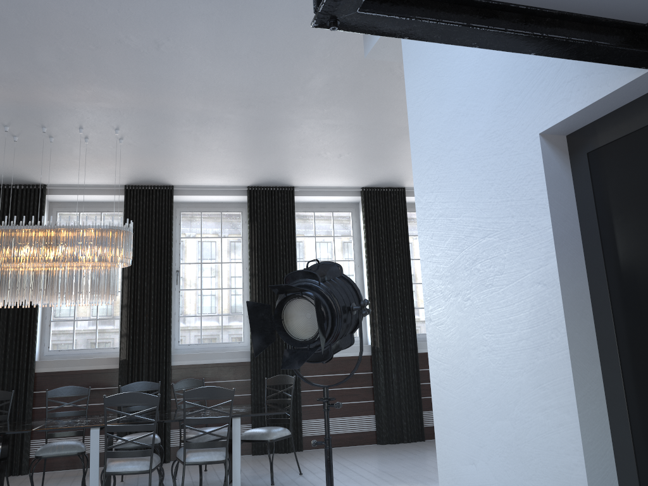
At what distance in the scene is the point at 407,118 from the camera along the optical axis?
535 cm

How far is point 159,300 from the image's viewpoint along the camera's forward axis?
6.79 metres

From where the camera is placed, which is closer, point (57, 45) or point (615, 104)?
point (615, 104)

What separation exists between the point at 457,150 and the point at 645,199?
92 centimetres

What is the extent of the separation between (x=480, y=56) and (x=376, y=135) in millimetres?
3475

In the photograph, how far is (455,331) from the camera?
245cm

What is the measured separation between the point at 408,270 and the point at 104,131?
416 cm

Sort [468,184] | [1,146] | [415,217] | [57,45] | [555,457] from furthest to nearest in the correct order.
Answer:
[415,217] > [1,146] > [57,45] > [468,184] > [555,457]

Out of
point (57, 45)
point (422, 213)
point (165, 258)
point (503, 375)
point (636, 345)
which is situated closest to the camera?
point (636, 345)

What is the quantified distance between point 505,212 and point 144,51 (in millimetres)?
2926

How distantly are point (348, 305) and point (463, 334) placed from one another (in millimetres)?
542

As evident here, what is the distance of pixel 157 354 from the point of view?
665 cm

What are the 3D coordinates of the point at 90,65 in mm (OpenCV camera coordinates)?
(-1711, -1137, 4114)

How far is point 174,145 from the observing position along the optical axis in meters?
5.78

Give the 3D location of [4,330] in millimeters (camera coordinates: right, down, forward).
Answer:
(-3651, 1252, 6412)

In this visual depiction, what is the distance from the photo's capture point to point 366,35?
140 inches

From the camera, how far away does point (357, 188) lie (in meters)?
7.66

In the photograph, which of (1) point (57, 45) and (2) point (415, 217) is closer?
(1) point (57, 45)

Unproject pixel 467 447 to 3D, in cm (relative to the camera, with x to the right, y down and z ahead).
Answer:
(60, 94, 233)

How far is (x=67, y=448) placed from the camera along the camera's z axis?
508 centimetres

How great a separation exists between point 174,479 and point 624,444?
3.93 meters

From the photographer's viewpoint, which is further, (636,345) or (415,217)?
(415,217)

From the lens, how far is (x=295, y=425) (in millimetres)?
6801
